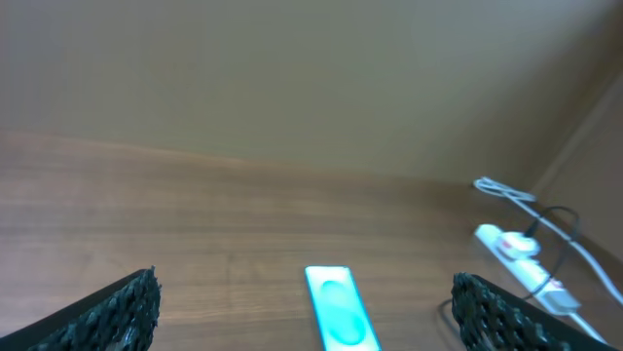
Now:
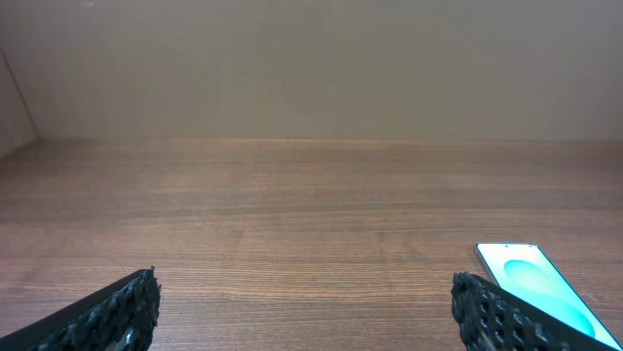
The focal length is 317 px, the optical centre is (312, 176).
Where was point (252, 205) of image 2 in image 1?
[107, 223]
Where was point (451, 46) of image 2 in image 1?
[315, 90]
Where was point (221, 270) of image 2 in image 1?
[63, 297]
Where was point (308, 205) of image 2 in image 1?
[167, 225]
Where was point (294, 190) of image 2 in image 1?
[155, 208]
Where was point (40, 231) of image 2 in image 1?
out of view
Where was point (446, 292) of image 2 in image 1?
[274, 310]
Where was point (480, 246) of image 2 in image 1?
[308, 268]
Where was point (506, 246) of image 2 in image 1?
[326, 268]
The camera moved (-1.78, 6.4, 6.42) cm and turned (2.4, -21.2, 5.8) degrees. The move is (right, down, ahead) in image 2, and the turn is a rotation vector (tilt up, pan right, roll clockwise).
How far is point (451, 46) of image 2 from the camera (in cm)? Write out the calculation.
Same point in image 1: (315, 90)
Lens distortion: small
Corrected for the turn = (315, 90) rotated by (-2.4, 21.2, -5.8) degrees = (429, 93)
Parallax in y = 93 - 46 = 47 px
Pixels from centre = 93 - 176 = -83 px
Depth = (focal length * move down - pixels from centre * move ahead) / parallax = (317 * 6.4 - (-83) * 6.42) / 47 = (2028.8 - (-532.86)) / 47 = 2561.66 / 47 = 54.5 cm
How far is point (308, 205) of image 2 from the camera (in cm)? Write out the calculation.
Same point in image 1: (167, 225)
Lens distortion: small
Corrected for the turn = (167, 225) rotated by (-2.4, 21.2, -5.8) degrees = (298, 242)
Parallax in y = 242 - 205 = 37 px
Pixels from centre = 242 - 176 = 66 px
Depth = (focal length * move down - pixels from centre * move ahead) / parallax = (317 * 6.4 - 66 * 6.42) / 37 = (2028.8 - 423.72) / 37 = 1605.08 / 37 = 43.4 cm
